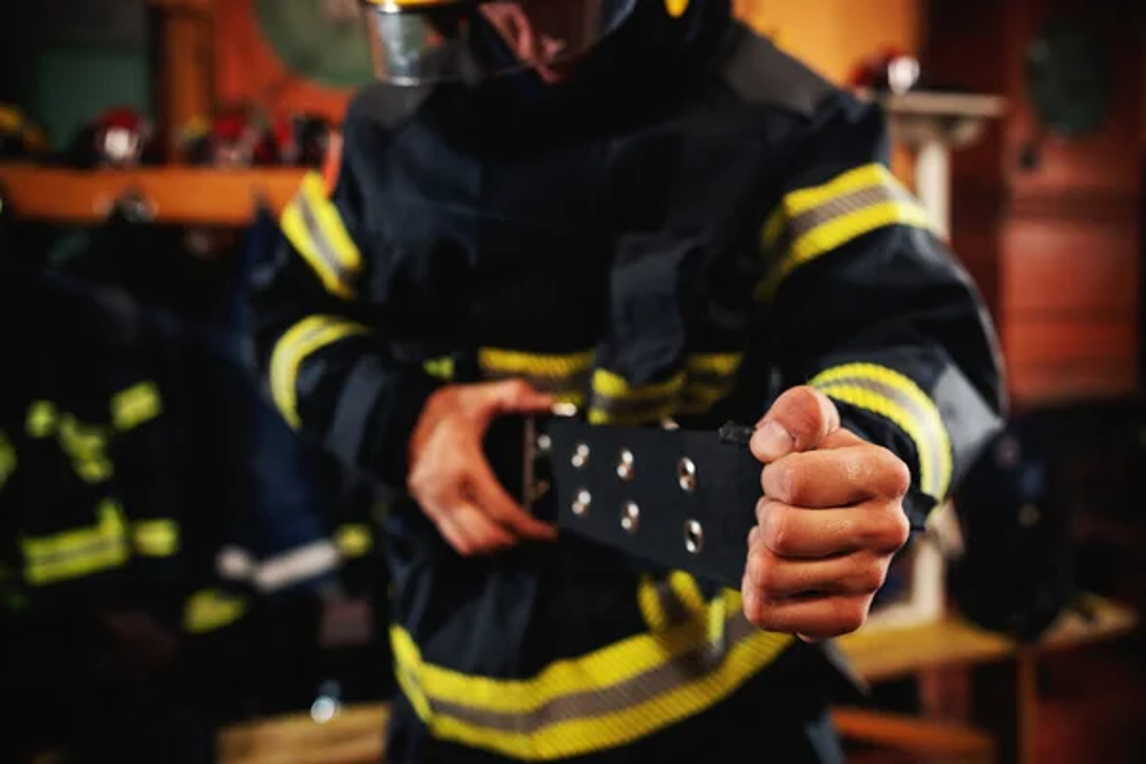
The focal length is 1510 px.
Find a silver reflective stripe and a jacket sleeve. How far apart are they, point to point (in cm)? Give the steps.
Silver reflective stripe: pixel (608, 696), depth ≈ 140.0 cm
Jacket sleeve: pixel (879, 304), depth ≈ 135.4 cm
Offset across the image ≈ 43.5 cm
Depth offset = 140.0 - 135.4 = 4.6 cm
Straight-line distance = √(offset across the image² + depth offset²) = √(43.5² + 4.6²) = 43.7 cm
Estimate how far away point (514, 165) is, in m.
1.45
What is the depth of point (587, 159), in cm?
143.2
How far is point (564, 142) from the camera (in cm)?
144.1
